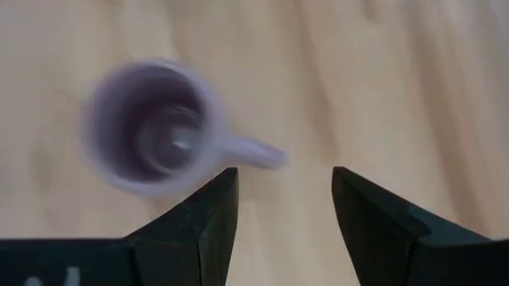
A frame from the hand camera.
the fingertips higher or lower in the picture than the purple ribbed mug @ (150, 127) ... Lower.
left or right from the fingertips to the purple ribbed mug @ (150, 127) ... Left.
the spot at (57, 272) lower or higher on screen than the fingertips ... Lower.
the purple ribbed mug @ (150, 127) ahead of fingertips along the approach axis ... 13.9 cm.
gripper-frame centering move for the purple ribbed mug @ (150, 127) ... Left 10.8 cm; down 3.1 cm.
